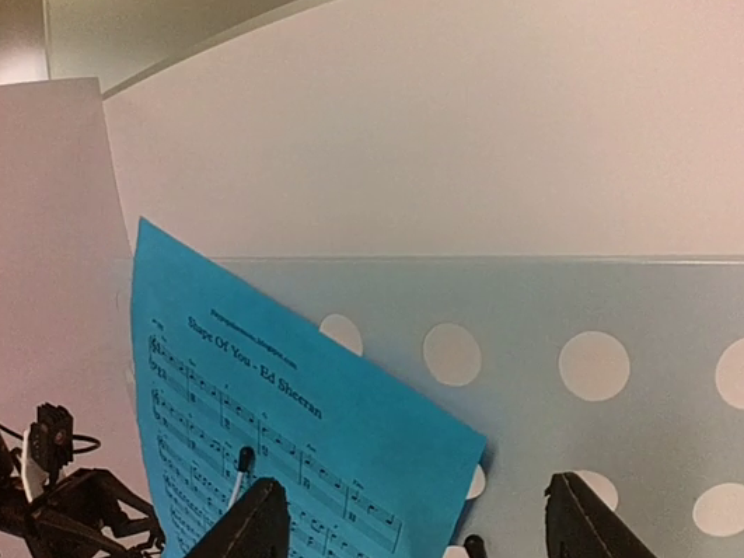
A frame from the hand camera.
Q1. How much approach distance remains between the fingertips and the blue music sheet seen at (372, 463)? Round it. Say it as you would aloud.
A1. Five centimetres

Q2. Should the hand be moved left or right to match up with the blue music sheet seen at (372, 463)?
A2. Left

